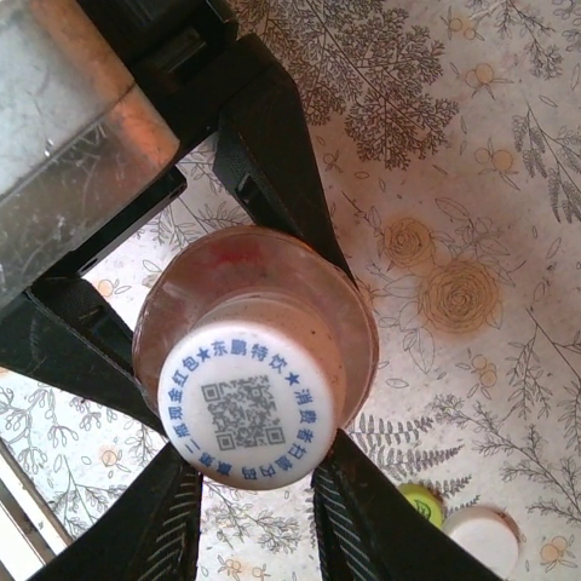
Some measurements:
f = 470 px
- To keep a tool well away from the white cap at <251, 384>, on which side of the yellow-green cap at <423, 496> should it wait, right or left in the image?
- Right.
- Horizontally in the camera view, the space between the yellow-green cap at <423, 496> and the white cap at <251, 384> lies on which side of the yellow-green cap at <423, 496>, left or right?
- Left.
